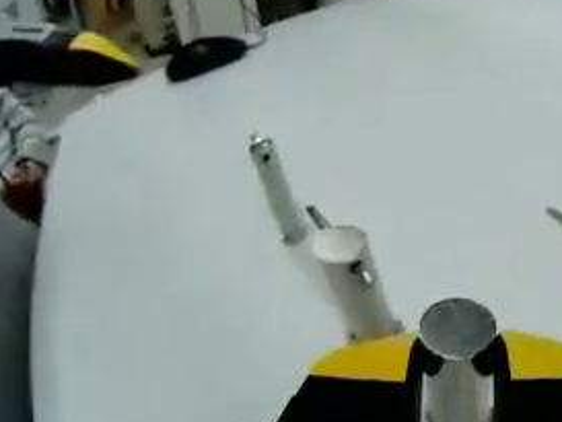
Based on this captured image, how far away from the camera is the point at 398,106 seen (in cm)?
33.6

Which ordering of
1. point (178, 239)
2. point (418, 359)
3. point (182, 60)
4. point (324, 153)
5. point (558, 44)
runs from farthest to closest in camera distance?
point (182, 60) > point (558, 44) > point (324, 153) > point (178, 239) > point (418, 359)

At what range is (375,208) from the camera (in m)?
0.25

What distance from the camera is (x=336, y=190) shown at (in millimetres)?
278

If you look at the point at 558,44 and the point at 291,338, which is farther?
the point at 558,44

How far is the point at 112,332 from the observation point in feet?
0.79

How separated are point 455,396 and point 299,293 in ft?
0.40

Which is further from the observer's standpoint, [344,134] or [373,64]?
[373,64]

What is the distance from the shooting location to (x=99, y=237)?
1.041ft

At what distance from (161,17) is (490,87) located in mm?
3751

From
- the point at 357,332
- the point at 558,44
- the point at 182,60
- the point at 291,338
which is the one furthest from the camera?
the point at 182,60

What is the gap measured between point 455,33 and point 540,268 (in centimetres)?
34.2

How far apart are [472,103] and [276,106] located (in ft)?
0.58

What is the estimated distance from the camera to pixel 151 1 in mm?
3353

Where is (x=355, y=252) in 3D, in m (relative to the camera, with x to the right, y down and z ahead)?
(0.024, 0.014, 0.145)

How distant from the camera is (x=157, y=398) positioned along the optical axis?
0.656ft

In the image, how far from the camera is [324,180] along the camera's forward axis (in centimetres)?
28.9

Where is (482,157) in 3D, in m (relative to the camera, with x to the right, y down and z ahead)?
(0.129, -0.033, 0.257)

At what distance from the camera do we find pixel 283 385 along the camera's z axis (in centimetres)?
18.7

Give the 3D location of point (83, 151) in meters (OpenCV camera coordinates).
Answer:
(-0.227, -0.054, 0.453)

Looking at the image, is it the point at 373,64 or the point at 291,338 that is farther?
the point at 373,64

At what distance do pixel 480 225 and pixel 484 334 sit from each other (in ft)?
0.43

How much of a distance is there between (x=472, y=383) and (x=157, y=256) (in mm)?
221
